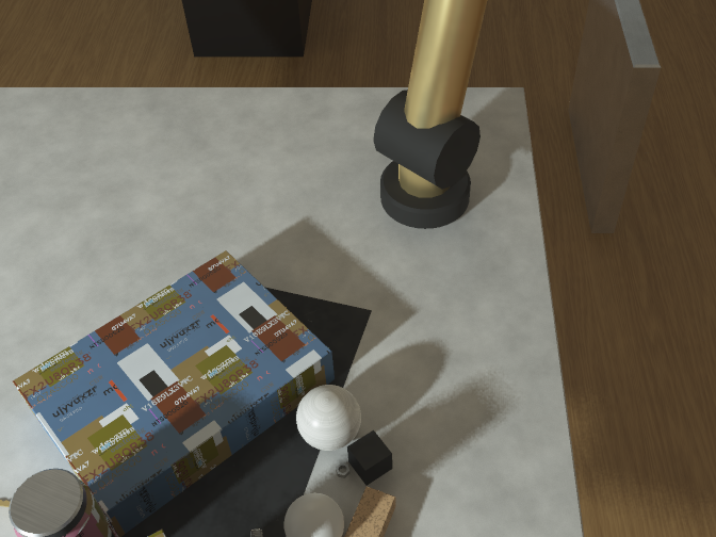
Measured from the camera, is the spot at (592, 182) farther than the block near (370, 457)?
Yes
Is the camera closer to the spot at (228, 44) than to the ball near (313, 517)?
No
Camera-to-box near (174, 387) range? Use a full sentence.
The camera's distance to the box near (174, 387) comes out to 85.8 cm.
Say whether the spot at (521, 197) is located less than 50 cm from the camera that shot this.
No
